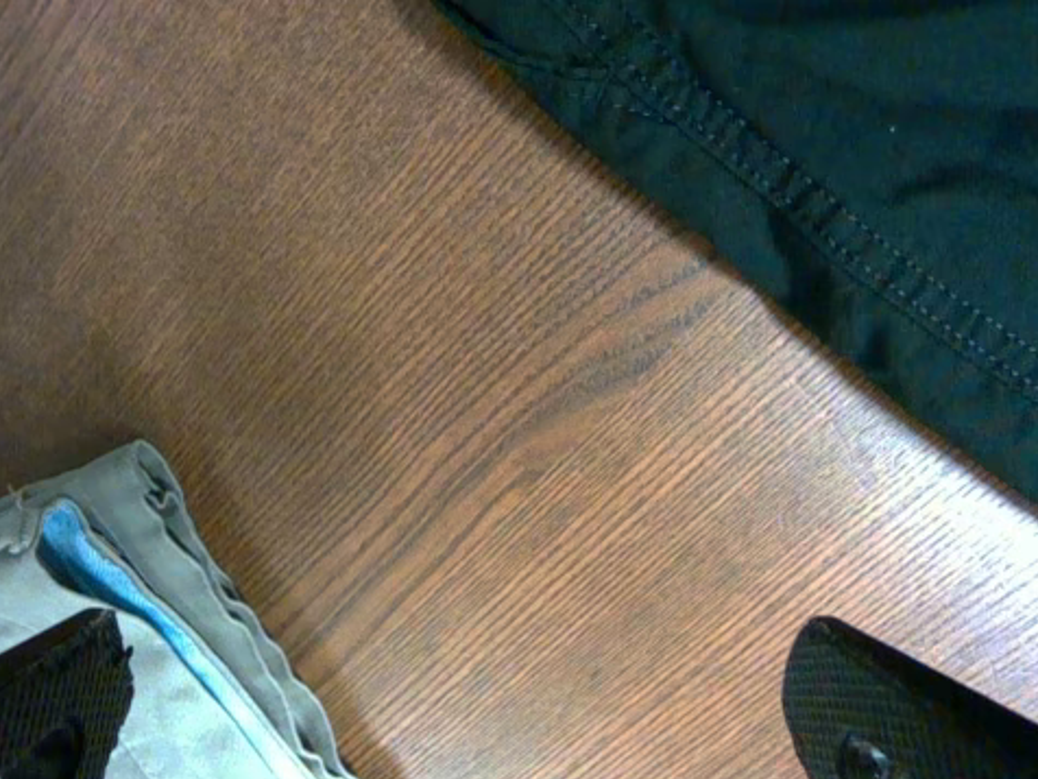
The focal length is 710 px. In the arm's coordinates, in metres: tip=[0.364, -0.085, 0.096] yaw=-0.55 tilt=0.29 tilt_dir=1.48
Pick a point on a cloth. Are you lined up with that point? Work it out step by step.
Cloth: at (901, 145)
Spot straight below the gripper: (507, 450)
Gap right in the image ≈ 0.095 m
Gap up in the image ≈ 0.080 m
Image right, in the arm's axes = (cos(yaw), sin(yaw)) = (cos(-0.55), sin(-0.55)) = (0.853, -0.523)
Image up, in the arm's axes = (-sin(yaw), cos(yaw)) = (0.523, 0.853)
Move = gap right * image right + gap up * image up = 0.095 * (0.853, -0.523) + 0.080 * (0.523, 0.853) = (0.123, 0.019) m
New position = tip + move = (0.364, -0.085) + (0.123, 0.019) = (0.487, -0.066) m
Distance to move = sqrt(0.123^2 + 0.019^2) = 0.124 m
Lined up (within 0.02 m)? 0.124 >= 0.02, so no
